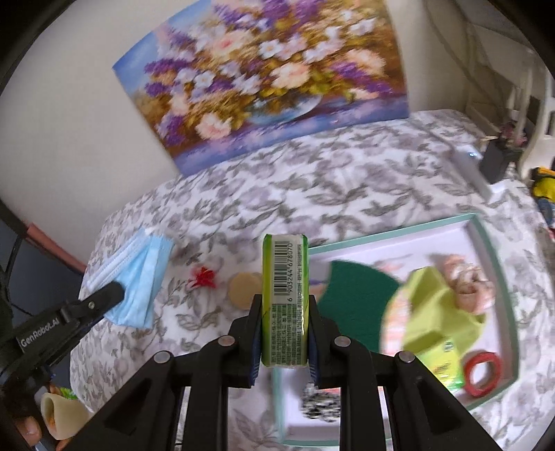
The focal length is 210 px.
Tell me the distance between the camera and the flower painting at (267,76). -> 32.6 cm
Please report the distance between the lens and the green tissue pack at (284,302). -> 9.5 cm
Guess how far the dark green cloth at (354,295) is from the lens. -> 17.2 cm
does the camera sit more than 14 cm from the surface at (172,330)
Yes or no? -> yes
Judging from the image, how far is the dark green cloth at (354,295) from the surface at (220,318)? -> 19.8 cm
